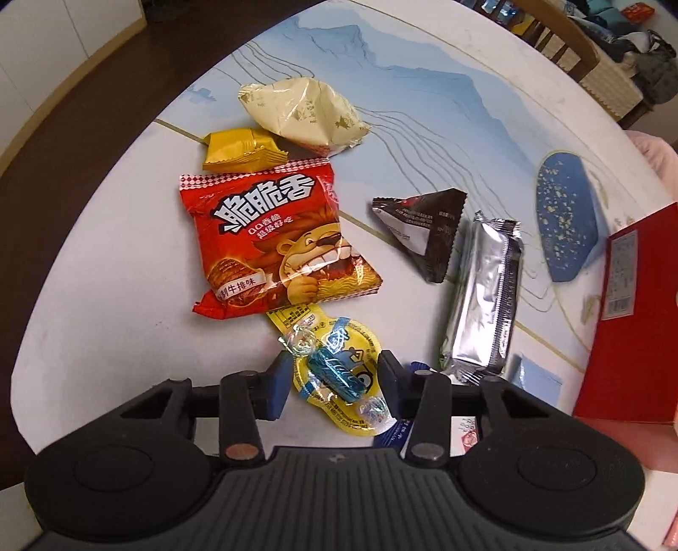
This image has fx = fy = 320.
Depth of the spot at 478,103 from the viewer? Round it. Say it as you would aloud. Twenty-six centimetres
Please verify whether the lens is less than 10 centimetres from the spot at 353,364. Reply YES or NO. NO
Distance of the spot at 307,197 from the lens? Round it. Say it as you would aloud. Eighteen centimetres
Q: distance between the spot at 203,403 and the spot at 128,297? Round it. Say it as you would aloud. Thirteen centimetres
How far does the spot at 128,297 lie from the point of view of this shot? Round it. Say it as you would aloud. Seventeen centimetres
